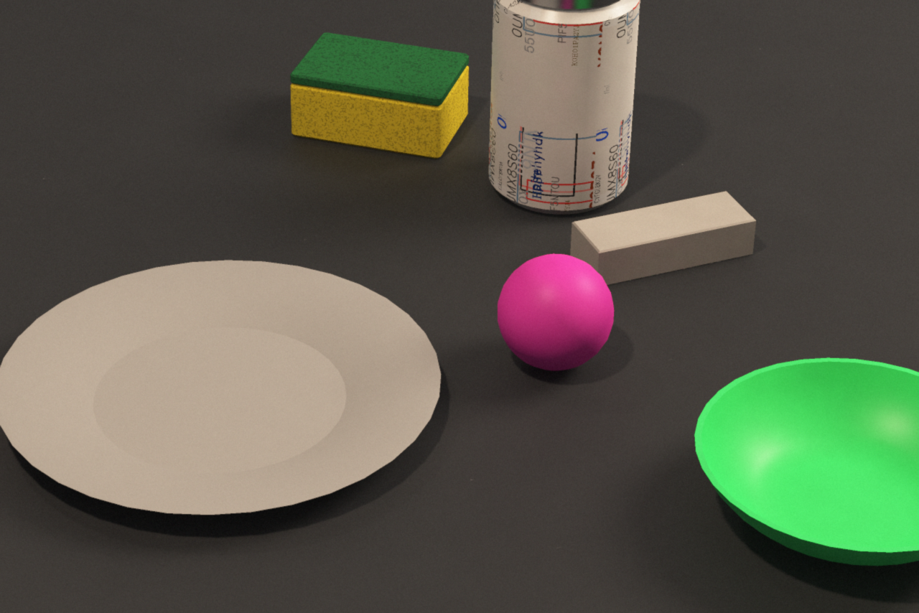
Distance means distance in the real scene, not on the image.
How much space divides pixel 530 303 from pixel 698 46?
0.389 metres

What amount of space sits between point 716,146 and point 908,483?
32.7 cm

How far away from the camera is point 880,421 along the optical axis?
1067 millimetres

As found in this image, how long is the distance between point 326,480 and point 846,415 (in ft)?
0.812

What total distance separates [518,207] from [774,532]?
0.335 m

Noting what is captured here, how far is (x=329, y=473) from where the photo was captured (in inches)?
40.38

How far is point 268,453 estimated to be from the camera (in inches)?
41.43

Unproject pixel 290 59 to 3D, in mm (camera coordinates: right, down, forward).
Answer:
(-103, -151, 1396)

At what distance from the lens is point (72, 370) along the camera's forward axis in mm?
1097

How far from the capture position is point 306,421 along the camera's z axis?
1074 millimetres

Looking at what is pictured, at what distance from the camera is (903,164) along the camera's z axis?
4.267 ft

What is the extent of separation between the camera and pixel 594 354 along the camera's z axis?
110.8 centimetres

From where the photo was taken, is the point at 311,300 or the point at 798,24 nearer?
the point at 311,300

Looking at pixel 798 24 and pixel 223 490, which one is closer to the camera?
pixel 223 490

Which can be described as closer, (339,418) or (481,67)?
(339,418)

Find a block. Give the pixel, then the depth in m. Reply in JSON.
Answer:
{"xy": [664, 237], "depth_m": 1.185}

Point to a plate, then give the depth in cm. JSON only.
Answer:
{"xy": [217, 387], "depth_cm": 109.6}

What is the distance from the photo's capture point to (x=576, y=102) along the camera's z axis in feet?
3.945

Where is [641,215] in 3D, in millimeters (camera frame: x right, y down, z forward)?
(96, -48, 1203)
